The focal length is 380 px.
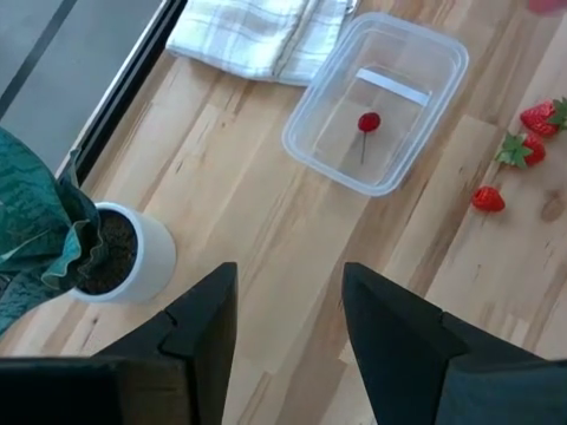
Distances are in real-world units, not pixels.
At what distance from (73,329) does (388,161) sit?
1.305 ft

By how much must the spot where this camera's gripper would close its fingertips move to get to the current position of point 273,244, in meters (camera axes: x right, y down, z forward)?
(-0.015, 0.015, 0.298)

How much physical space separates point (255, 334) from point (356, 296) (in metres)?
0.317

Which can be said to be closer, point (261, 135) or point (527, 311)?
point (527, 311)

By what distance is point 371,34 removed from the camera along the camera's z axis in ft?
1.357

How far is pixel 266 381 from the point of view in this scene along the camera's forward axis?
37.8 cm

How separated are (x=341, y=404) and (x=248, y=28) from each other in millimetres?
413

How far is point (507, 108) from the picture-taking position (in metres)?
0.402

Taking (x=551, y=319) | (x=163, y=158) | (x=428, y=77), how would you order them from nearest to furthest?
(x=551, y=319)
(x=428, y=77)
(x=163, y=158)

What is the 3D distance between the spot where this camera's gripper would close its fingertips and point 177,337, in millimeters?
52

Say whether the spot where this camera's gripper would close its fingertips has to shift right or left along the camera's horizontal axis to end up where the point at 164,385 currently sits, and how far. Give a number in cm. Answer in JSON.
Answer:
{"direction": "left", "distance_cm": 1.9}

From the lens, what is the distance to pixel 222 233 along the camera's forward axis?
421mm

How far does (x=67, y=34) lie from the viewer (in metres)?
1.630

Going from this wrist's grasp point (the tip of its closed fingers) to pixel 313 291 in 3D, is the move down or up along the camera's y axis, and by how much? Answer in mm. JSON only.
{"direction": "down", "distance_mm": 60}

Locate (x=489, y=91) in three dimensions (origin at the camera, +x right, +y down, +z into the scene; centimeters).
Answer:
(21.4, -12.6, 40.9)

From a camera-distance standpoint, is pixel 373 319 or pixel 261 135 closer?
pixel 373 319

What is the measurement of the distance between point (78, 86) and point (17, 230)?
4.939ft

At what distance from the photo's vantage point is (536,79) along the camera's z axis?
40.4 centimetres

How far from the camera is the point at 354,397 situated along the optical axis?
0.362 metres

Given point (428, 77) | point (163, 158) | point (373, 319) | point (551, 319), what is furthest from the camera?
point (163, 158)

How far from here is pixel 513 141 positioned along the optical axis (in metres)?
0.381

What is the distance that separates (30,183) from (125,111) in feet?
0.719

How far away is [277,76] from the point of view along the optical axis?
43.4 centimetres

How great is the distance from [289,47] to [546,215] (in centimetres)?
31.3

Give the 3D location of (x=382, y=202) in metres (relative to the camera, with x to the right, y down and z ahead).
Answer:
(0.101, -0.010, 0.400)

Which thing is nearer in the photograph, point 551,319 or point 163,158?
point 551,319

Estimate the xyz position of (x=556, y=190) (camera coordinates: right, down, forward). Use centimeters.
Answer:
(26.0, -2.1, 37.5)
